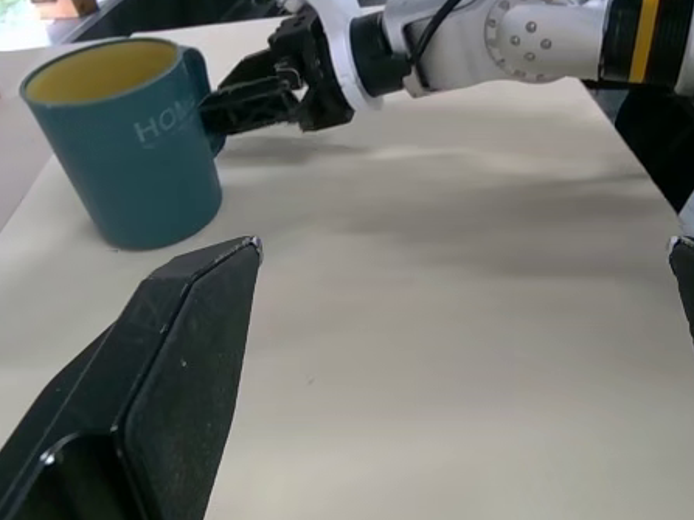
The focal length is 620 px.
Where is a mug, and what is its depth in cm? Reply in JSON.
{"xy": [114, 104], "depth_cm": 29.0}
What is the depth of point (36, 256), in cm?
35.0
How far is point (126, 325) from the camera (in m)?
0.069
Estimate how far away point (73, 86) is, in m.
0.324
